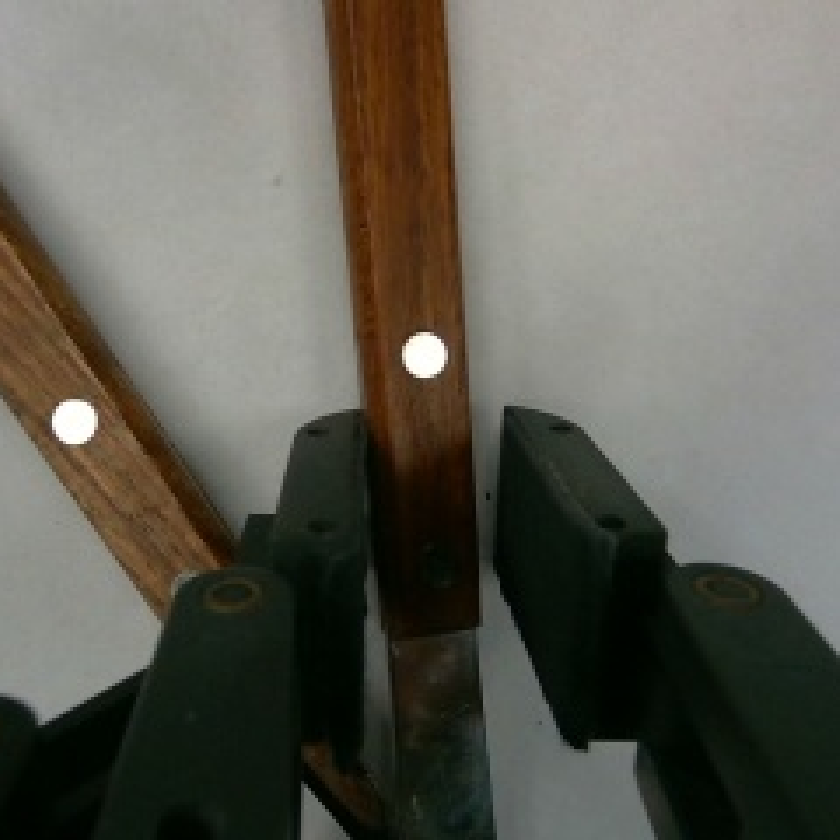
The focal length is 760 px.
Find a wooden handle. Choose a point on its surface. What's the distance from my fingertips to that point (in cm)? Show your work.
Where the fingertips would meet: at (435, 470), depth ≈ 11.4 cm
Wooden handle: at (390, 40), depth ≈ 9.7 cm
Ahead = object depth - fingertip depth = 9.7 - 11.4 = -1.7 cm
Right of the fingertips ≈ -0.7 cm
Down from the fingertips ≈ -5.6 cm
Straight-line distance = sqrt(ahead^2 + right^2 + down^2) = sqrt((-1.7)^2 + (-0.7)^2 + (-5.6)^2) = 5.9 cm
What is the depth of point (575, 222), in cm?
10.9
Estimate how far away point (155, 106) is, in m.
0.108
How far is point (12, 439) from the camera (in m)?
0.111
